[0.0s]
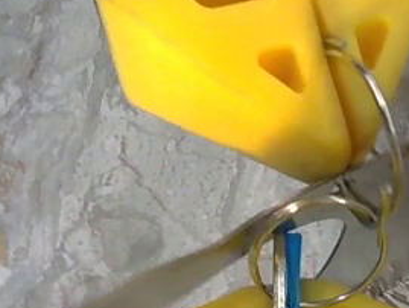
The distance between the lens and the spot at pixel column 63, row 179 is 30.3 cm.
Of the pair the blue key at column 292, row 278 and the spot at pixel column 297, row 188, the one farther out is the spot at pixel column 297, row 188.
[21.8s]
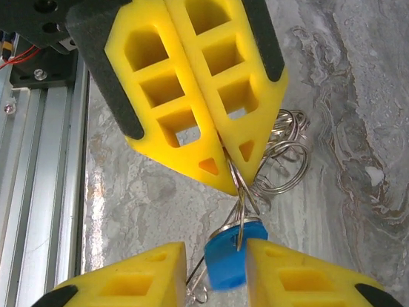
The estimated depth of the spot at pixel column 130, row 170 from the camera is 29.1 cm.
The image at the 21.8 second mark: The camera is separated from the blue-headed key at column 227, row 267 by 10.2 cm.
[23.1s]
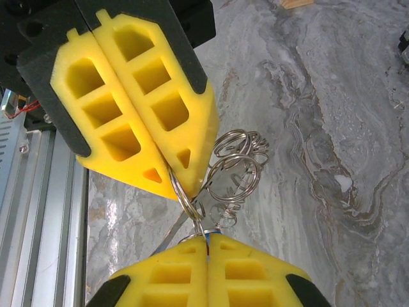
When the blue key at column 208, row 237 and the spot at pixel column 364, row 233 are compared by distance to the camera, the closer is the blue key at column 208, row 237.
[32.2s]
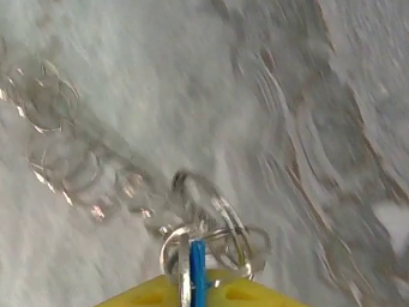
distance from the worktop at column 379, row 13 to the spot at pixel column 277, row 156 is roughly 10.4 cm
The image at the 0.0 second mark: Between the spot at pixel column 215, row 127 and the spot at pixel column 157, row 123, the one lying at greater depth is the spot at pixel column 157, row 123.
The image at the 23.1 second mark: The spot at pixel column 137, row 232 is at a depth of 26.2 cm.
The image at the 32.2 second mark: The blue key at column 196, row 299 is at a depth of 7.5 cm.
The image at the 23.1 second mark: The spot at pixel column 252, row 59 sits 40.2 cm from the camera.
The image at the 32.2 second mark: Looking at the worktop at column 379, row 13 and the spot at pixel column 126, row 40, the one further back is the worktop at column 379, row 13.
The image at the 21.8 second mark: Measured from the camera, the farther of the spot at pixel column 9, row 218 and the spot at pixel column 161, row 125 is the spot at pixel column 9, row 218.
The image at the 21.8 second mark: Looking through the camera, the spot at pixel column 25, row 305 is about 23.9 cm away.
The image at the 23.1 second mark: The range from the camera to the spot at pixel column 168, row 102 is 8.3 cm.
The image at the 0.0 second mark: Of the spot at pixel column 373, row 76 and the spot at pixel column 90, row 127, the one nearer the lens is the spot at pixel column 373, row 76.
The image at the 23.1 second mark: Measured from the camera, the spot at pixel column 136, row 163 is 8.3 cm away.
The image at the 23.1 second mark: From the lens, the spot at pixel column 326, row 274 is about 23.7 cm away.
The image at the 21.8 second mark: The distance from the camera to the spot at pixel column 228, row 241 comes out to 10.0 cm.
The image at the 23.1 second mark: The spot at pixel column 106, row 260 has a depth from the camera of 24.8 cm.
